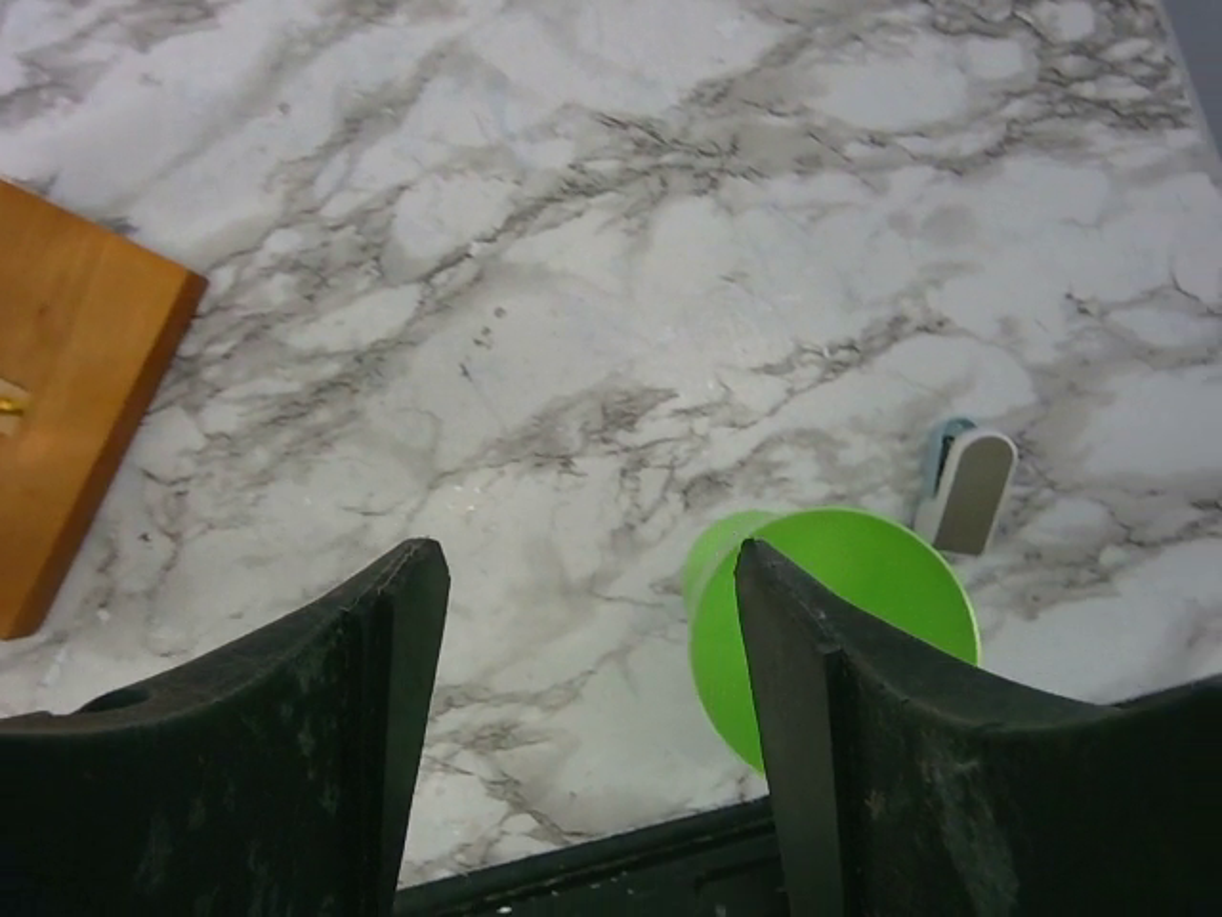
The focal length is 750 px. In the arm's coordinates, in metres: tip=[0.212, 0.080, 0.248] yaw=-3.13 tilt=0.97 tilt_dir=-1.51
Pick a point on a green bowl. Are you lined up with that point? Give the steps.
Green bowl: at (863, 554)
Spot straight below the gripper: (645, 546)
Gap right in the image ≈ 0.073 m
Gap up in the image ≈ -0.002 m
Image right, in the arm's axes = (cos(yaw), sin(yaw)) = (cos(-3.13), sin(-3.13)) = (-1.000, -0.012)
Image up, in the arm's axes = (-sin(yaw), cos(yaw)) = (0.012, -1.000)
Move = gap right · image right + gap up · image up = 0.073 · (-1.000, -0.012) + (-0.002) · (0.012, -1.000) = (-0.073, 0.001) m
Target = tip + move = (0.212, 0.080) + (-0.073, 0.001) = (0.139, 0.081) m
Distance to move = √((-0.073)² + 0.001²) = 0.073 m
Lined up (within 0.02 m)? 0.073 ≥ 0.02, so no
